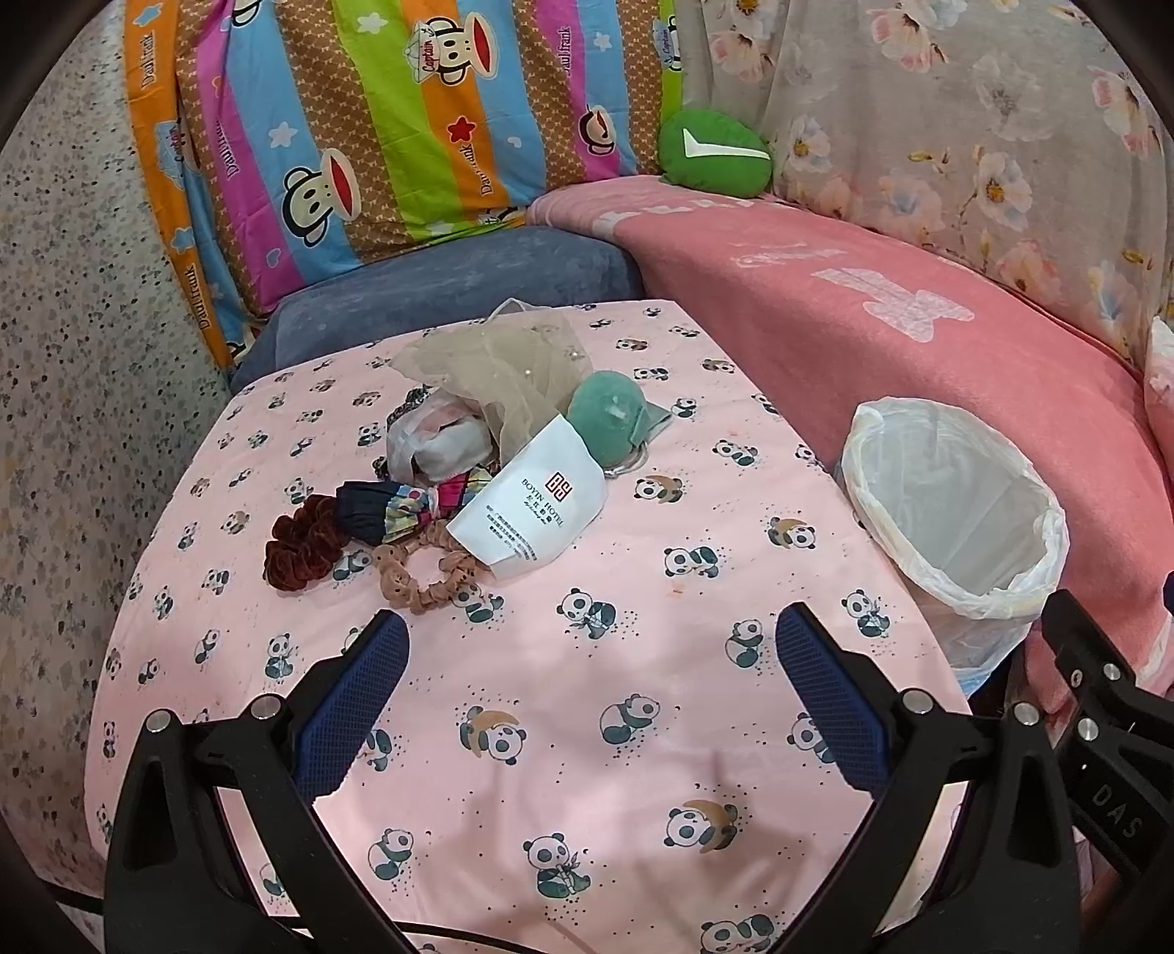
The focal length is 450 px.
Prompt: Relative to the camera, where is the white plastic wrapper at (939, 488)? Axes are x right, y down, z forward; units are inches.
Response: (15.7, 0.5, 15.7)

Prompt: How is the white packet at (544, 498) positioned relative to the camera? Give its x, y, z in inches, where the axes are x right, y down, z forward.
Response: (-1.1, 0.5, 11.2)

